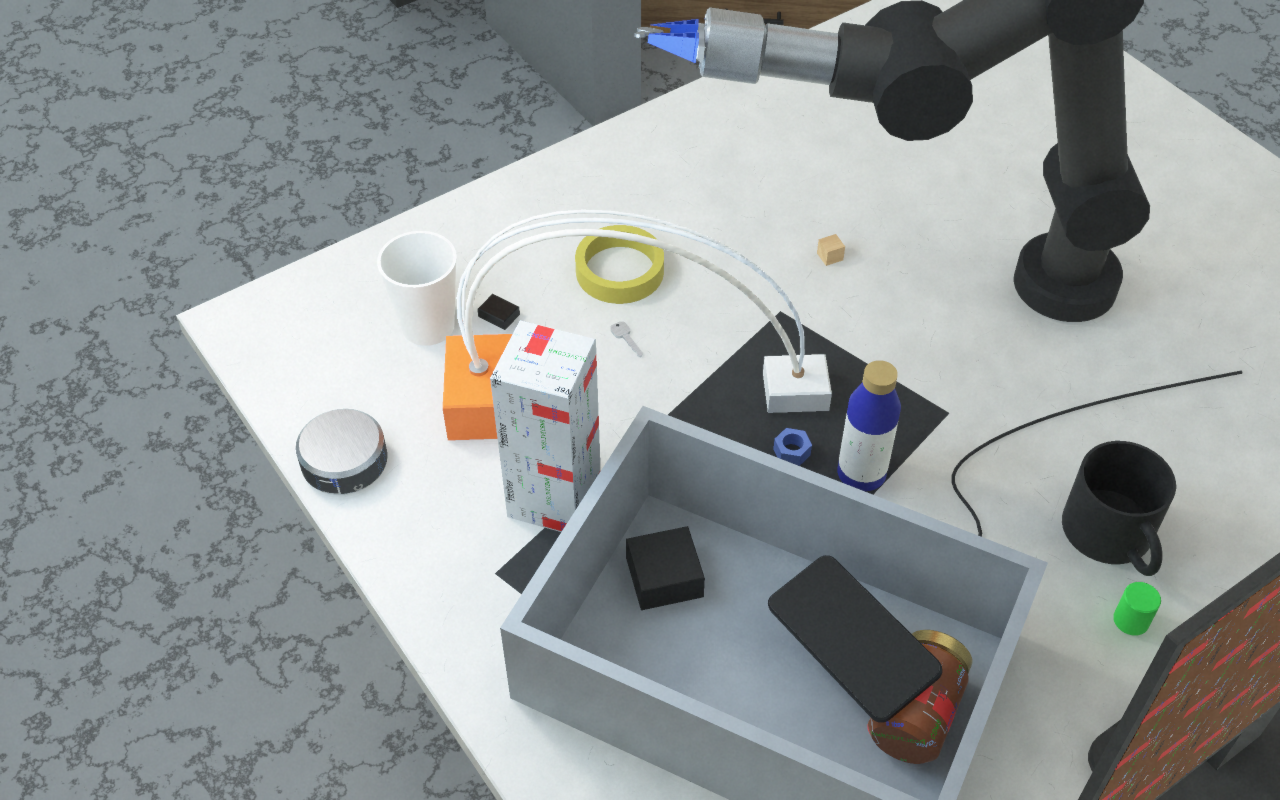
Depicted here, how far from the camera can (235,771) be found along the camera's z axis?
2065 mm

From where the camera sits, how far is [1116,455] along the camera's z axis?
54.79 inches

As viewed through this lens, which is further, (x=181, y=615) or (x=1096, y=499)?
(x=181, y=615)

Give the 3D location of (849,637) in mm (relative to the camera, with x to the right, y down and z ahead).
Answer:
(178, 201, 1258)

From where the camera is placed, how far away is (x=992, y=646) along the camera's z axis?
1.327 metres

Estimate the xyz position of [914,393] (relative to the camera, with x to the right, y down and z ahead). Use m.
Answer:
(0.281, -0.007, 1.517)

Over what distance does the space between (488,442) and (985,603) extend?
1.658 feet

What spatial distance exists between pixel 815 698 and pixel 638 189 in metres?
0.670

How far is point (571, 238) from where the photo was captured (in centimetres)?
165.9

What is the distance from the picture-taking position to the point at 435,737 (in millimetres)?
2097

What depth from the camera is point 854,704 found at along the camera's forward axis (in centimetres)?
129.1

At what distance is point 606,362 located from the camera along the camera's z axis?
154.4 cm

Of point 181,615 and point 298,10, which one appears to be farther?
point 298,10

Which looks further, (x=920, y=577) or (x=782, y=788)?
(x=920, y=577)

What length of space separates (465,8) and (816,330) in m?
1.857

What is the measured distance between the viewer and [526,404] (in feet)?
4.169

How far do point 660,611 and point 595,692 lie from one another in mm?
158
